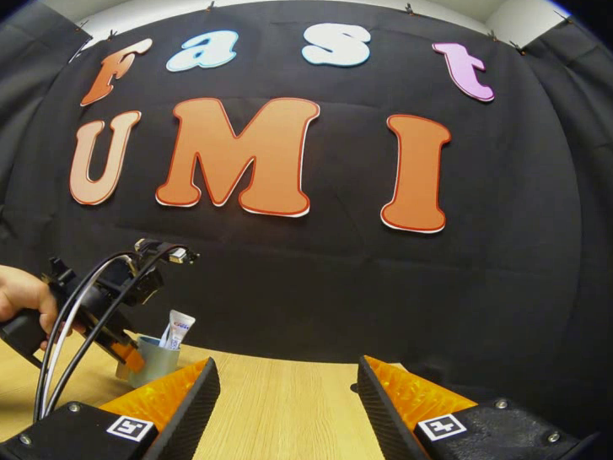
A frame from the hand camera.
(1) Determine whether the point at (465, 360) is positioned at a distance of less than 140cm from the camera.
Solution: Yep
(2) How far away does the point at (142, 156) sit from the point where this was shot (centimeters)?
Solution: About 57.4cm
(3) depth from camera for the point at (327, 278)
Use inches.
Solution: About 22.3in
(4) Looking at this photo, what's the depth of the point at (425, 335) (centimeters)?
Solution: About 56.4cm
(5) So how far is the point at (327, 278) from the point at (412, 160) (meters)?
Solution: About 0.347m
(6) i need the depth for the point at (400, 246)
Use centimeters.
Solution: About 55.6cm
